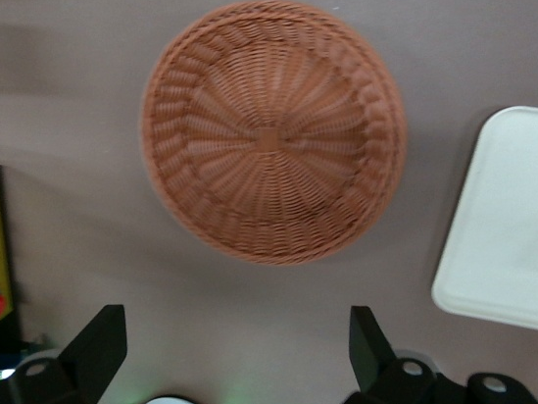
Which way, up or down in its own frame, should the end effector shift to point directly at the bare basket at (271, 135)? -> It's up in the gripper's frame.
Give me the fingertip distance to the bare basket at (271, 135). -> It measures 31.1 cm.
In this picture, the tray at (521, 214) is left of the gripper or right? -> I'd say right.
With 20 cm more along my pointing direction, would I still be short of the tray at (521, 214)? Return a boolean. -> true
